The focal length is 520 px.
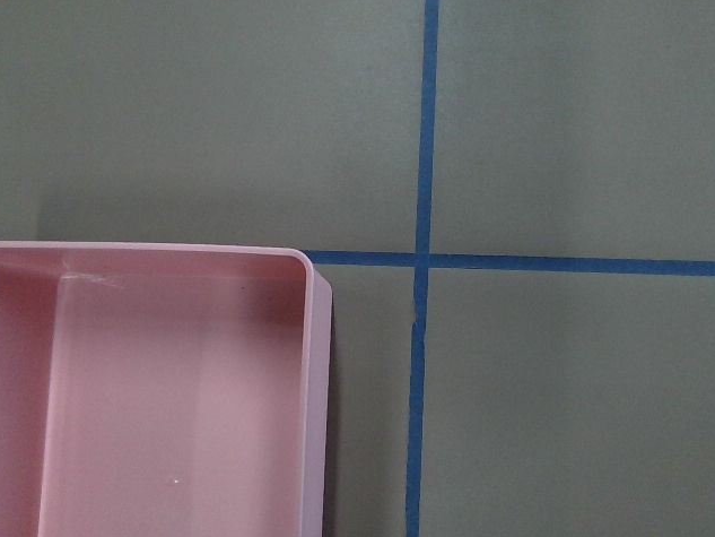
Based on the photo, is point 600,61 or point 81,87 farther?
point 81,87

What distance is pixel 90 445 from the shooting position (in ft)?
1.317

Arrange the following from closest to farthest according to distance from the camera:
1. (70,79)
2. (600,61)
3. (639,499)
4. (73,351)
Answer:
(639,499), (600,61), (73,351), (70,79)

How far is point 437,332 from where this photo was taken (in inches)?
14.92

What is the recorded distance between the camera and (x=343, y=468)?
0.380 m

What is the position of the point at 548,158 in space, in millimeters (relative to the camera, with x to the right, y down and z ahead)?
(138, -79, 378)

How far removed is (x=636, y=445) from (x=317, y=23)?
388mm

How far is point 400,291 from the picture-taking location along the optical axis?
385 millimetres

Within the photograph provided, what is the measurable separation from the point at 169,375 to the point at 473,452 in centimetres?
23.2

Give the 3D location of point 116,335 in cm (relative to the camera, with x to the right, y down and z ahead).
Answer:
(-18.8, 5.2, 40.7)

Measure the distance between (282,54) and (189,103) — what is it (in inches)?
3.35

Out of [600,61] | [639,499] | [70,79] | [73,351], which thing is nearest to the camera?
[639,499]

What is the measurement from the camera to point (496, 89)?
38.8cm

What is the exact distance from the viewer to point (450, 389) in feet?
1.229

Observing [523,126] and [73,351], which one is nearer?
[523,126]

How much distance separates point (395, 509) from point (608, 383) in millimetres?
173

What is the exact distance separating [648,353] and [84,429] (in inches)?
16.50

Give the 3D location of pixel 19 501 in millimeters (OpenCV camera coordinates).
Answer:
(-250, 173, 385)

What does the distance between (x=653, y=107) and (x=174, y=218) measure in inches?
14.42

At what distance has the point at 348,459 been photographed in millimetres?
380

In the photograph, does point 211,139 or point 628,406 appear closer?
point 628,406

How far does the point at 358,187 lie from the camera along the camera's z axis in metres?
0.395

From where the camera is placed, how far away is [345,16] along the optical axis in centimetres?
40.9
